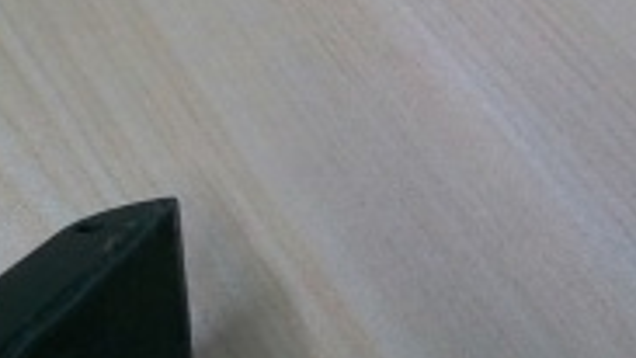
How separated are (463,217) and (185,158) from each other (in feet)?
0.140

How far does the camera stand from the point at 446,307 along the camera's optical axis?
10.1 cm

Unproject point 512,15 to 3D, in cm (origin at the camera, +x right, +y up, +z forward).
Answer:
(3.2, 2.7, 12.1)

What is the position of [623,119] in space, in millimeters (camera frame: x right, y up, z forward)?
(46, 9, 109)

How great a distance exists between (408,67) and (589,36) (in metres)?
0.030

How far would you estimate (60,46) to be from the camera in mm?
132

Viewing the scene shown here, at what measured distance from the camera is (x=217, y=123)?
0.120 m

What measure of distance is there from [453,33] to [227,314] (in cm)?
5.6

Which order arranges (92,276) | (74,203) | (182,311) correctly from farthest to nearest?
(74,203)
(182,311)
(92,276)

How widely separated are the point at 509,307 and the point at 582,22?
5.0 cm

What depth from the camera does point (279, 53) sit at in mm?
125

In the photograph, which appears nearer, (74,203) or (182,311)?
(182,311)

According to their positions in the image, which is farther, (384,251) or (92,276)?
(384,251)

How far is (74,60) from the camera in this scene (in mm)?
130

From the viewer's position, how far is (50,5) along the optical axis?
0.137 meters

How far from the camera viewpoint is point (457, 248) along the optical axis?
0.104 m

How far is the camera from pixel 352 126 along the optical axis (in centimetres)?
11.6

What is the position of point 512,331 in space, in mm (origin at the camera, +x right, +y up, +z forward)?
(26, -20, 97)

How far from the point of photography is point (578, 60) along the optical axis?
115 millimetres

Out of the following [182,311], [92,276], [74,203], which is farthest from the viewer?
[74,203]

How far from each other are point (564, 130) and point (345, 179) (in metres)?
0.034

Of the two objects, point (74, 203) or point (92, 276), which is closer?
point (92, 276)
